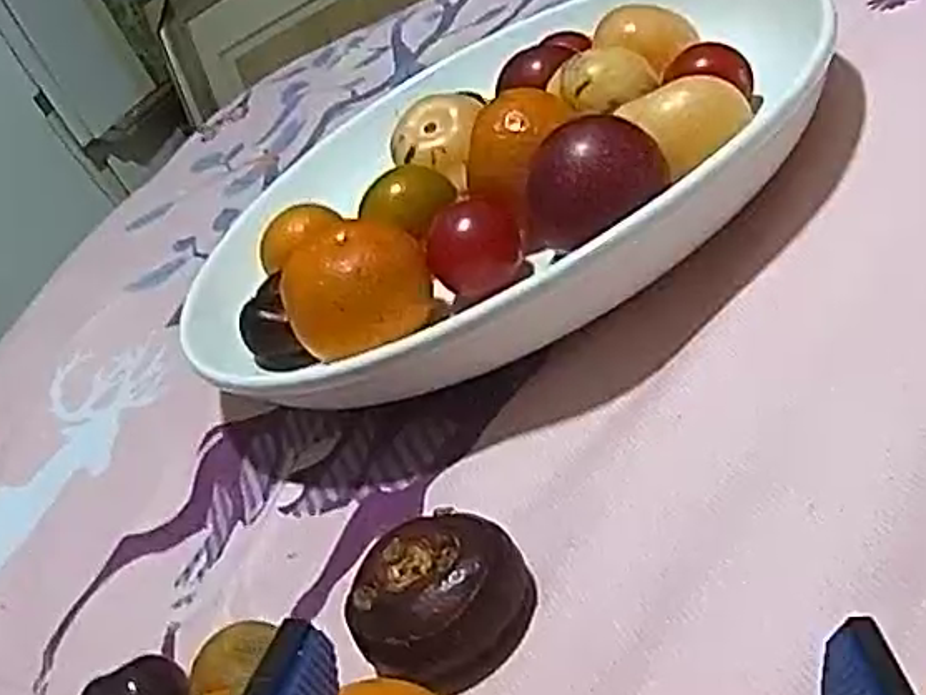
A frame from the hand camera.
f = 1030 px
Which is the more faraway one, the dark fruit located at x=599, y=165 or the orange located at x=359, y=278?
The orange.

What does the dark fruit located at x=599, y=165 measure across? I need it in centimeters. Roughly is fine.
4 cm.

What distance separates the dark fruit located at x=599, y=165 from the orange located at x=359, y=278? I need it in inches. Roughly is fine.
3 in.

